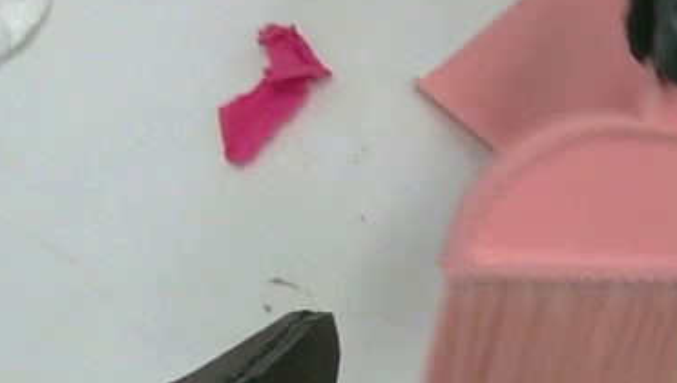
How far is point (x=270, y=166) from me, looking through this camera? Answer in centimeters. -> about 48.9 cm
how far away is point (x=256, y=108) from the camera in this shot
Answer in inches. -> about 19.6 in
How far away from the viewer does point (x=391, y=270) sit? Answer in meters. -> about 0.446 m
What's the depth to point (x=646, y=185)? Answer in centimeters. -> about 23.1 cm
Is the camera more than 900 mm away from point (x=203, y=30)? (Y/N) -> N
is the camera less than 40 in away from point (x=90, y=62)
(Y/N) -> Y
